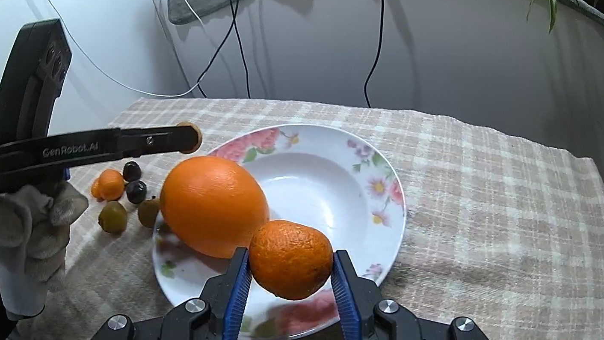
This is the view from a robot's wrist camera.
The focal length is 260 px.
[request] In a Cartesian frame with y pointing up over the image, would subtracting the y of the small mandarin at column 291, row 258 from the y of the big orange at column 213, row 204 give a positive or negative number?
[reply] positive
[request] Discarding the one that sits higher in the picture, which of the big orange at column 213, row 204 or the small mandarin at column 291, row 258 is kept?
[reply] the small mandarin
